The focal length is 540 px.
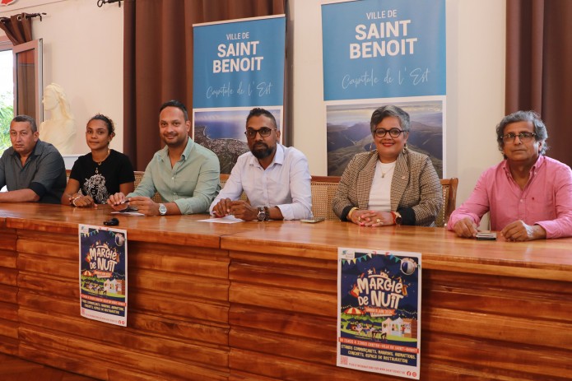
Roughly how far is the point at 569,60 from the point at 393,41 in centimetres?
110

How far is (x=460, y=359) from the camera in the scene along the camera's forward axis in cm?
146

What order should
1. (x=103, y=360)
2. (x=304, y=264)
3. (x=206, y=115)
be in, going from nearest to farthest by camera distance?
1. (x=304, y=264)
2. (x=103, y=360)
3. (x=206, y=115)

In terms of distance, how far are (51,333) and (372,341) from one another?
1.42 meters

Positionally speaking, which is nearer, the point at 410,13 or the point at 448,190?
the point at 448,190

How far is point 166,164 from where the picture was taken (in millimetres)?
3084

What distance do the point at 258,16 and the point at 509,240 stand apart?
3.18m

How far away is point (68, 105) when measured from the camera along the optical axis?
5293mm

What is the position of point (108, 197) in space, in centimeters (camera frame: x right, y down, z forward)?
(-107, 4, 327)

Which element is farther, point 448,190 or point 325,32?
point 325,32

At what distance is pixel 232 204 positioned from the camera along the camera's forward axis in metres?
2.40

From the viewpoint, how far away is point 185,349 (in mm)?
1895

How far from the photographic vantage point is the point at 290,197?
283 cm

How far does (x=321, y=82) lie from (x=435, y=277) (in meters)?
3.00

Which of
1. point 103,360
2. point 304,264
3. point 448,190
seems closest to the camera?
point 304,264

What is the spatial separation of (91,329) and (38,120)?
14.3 ft

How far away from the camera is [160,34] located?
16.3ft

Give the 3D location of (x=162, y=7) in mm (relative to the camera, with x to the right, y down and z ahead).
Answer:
(-1102, -1630, 4863)

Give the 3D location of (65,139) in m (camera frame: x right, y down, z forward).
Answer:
(-2.10, -0.49, 5.19)

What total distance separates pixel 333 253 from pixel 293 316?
0.26 m

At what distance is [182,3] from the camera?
4.80 metres

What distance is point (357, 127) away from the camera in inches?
156
